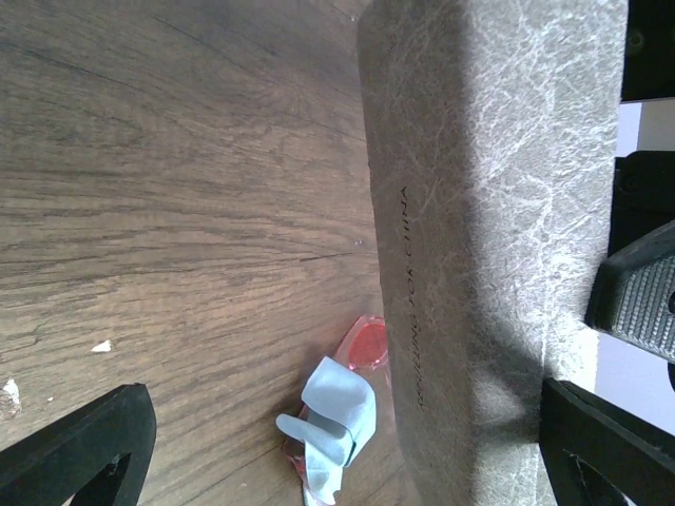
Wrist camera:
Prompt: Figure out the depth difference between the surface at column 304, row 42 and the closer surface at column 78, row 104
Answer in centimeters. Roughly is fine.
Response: The surface at column 304, row 42 is more remote from the camera than the surface at column 78, row 104 by 15 centimetres.

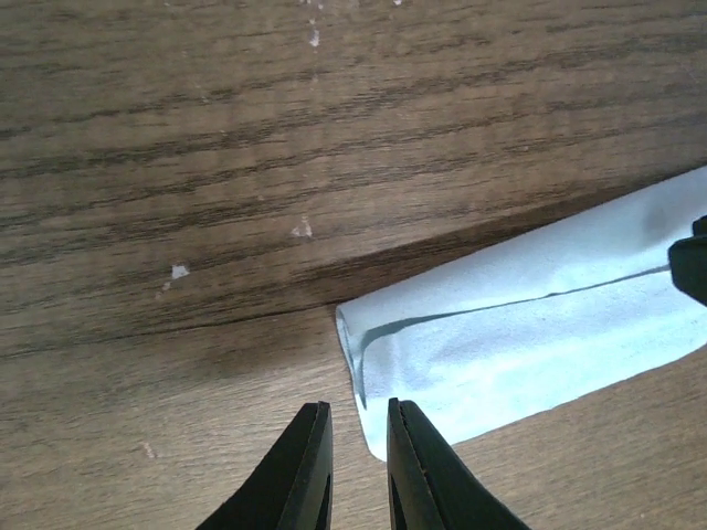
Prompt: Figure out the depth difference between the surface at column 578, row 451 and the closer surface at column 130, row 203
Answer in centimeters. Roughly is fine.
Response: The surface at column 578, row 451 is more remote from the camera than the surface at column 130, row 203 by 5 centimetres.

